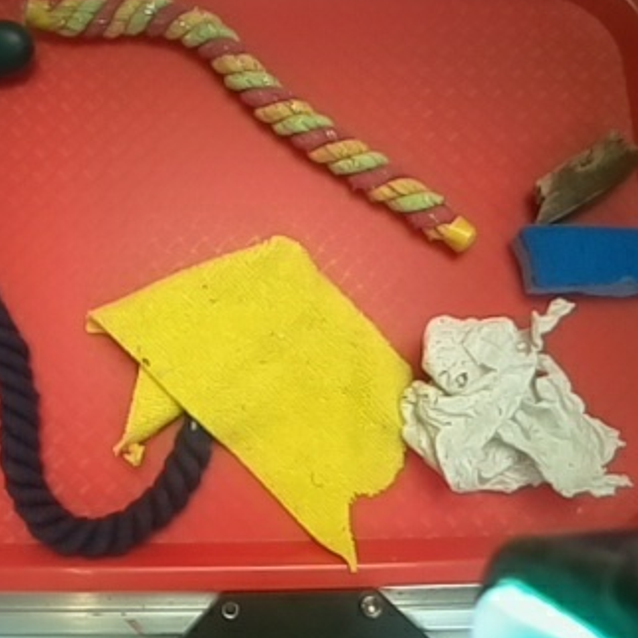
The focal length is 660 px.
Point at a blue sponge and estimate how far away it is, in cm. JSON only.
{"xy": [595, 260], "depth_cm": 28.5}
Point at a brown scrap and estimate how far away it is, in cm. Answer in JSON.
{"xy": [591, 169], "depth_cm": 28.0}
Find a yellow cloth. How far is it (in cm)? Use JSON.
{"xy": [268, 373], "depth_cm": 28.8}
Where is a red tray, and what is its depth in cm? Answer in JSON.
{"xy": [240, 565], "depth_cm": 27.9}
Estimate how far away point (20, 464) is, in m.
0.282
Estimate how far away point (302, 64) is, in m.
0.302
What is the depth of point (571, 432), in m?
0.277
